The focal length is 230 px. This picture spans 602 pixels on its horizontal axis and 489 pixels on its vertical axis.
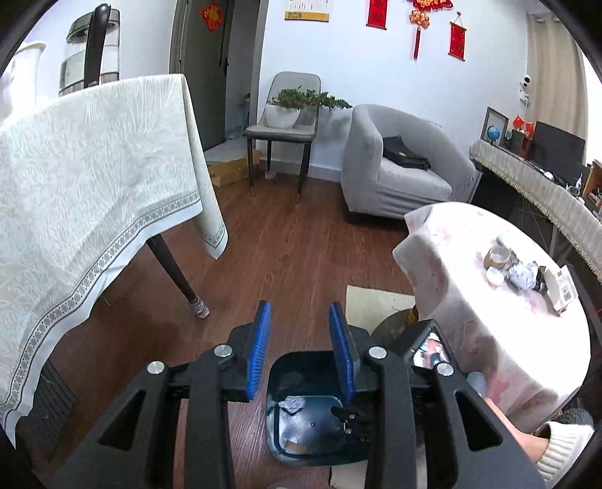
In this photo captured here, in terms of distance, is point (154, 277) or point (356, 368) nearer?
point (356, 368)

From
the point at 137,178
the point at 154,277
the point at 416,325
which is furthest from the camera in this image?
the point at 154,277

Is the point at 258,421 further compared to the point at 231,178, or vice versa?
the point at 231,178

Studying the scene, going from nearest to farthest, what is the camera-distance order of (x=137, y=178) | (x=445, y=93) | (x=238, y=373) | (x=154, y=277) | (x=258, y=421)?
(x=238, y=373) → (x=137, y=178) → (x=258, y=421) → (x=154, y=277) → (x=445, y=93)

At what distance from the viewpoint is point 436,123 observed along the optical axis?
4.291 feet

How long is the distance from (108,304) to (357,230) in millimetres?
1267

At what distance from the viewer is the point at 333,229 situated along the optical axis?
1231 millimetres

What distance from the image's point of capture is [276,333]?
2.375ft

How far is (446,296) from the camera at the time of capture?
235 mm

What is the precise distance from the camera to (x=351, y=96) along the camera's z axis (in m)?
1.341

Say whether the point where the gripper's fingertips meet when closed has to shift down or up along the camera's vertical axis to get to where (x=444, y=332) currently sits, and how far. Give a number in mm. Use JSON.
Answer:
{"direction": "down", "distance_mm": 69}

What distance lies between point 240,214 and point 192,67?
5.532 feet

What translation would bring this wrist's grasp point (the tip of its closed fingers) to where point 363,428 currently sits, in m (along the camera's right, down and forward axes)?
(0.066, 0.149, 0.046)

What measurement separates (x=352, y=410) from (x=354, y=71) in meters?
1.767

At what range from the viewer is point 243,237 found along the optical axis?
3.604ft

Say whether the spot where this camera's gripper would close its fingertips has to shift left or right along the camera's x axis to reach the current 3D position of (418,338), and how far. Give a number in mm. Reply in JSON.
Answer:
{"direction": "right", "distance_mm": 105}

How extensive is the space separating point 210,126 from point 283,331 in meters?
2.398

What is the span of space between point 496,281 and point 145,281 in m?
1.088

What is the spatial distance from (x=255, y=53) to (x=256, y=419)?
80.71 inches

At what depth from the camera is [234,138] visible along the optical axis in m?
2.685

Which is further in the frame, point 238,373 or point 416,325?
point 416,325

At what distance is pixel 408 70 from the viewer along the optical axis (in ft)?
3.672

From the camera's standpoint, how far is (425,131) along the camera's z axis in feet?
4.004

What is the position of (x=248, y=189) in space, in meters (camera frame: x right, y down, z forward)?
(-0.350, -0.411, 1.522)

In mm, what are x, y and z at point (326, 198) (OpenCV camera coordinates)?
(177, -334, 1507)

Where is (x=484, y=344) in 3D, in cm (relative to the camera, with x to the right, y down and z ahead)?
(20.5, 10.6, 17.8)

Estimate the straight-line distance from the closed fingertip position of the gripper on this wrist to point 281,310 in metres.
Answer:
0.696
